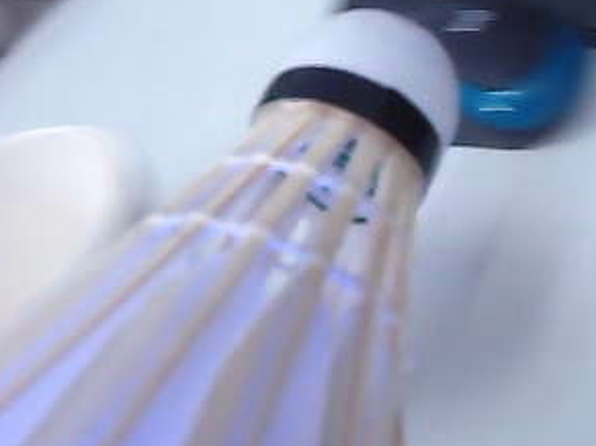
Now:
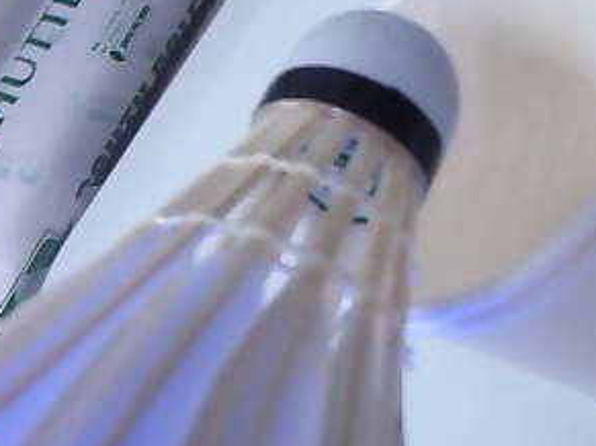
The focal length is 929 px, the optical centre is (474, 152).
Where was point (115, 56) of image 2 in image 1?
out of view
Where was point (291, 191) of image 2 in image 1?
moved
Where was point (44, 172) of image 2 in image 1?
out of view
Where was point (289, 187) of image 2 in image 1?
moved
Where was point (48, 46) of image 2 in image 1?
out of view
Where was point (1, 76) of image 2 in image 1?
out of view
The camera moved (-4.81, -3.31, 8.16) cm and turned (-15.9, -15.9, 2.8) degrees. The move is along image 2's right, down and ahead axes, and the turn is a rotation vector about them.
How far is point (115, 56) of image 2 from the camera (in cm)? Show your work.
In image 1: out of view, so can't triangulate
Estimated depth ≈ 47.4 cm
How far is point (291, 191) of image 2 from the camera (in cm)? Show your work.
In image 1: it moved, so can't triangulate
Estimated depth ≈ 9.7 cm
